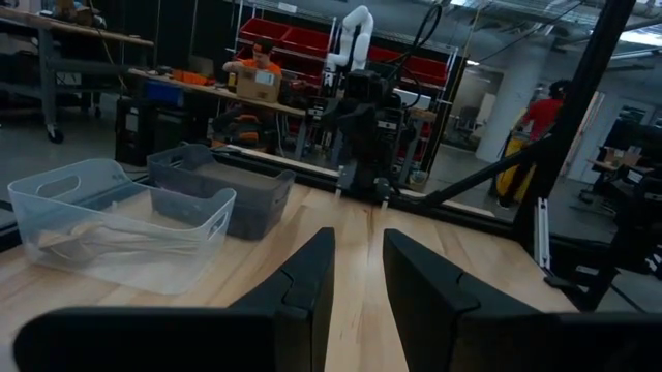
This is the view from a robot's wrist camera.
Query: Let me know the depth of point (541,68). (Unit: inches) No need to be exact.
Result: 183 in from the camera.
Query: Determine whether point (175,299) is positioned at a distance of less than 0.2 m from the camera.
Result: no
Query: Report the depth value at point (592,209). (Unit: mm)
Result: It's roughly 4434 mm from the lens.
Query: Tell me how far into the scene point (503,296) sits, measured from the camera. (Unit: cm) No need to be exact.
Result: Close to 6 cm.
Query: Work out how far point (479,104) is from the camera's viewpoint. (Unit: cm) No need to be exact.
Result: That's 484 cm.
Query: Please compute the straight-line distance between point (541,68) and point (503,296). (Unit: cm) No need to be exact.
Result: That's roughly 568 cm.
